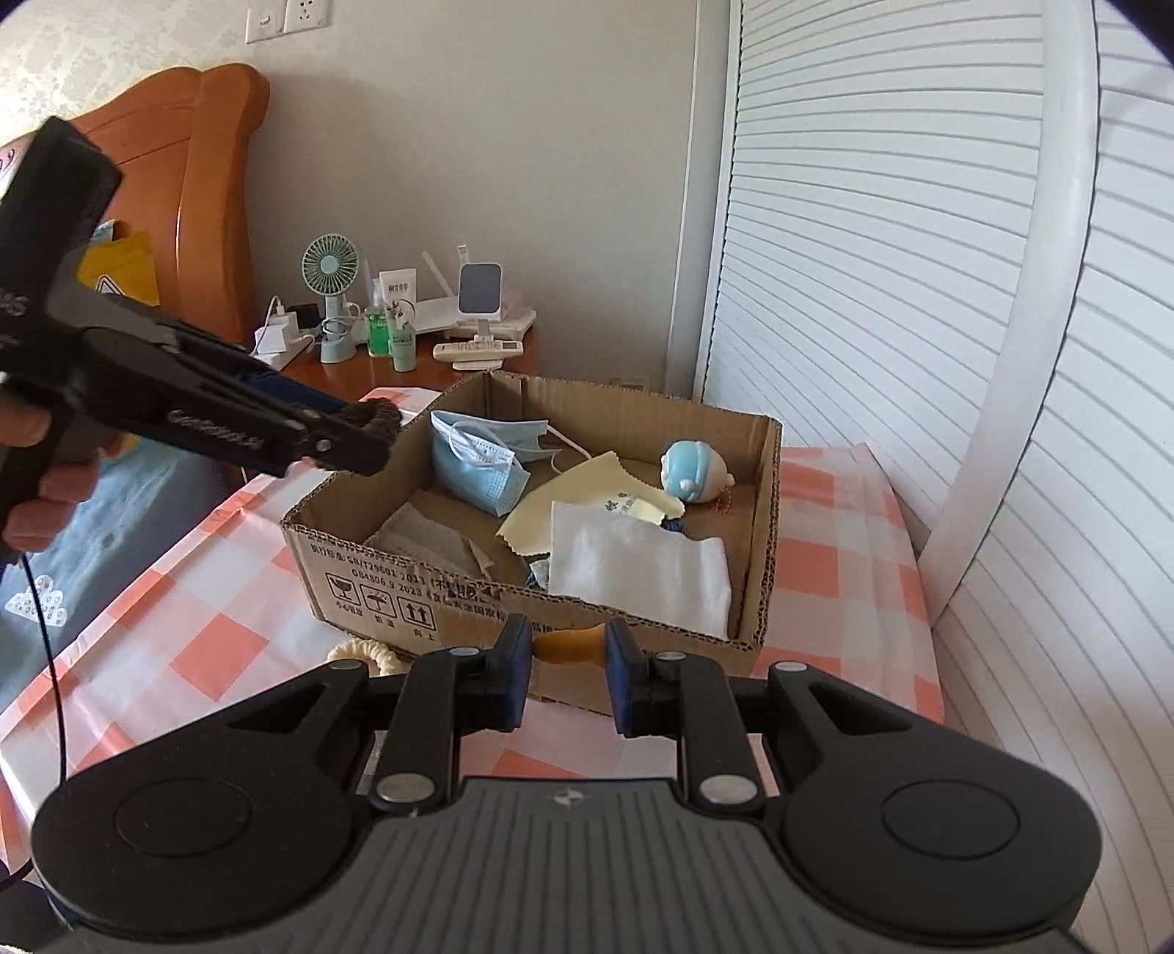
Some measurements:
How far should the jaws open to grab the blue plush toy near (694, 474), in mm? 52 millimeters
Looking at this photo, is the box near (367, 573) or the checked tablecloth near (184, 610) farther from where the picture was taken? the checked tablecloth
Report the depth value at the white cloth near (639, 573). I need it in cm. 31.1 centimeters
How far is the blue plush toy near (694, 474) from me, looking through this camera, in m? 0.382 meters
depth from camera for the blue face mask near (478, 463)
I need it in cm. 36.3 centimeters
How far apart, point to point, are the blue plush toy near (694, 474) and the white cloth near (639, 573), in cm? 10.6 centimeters
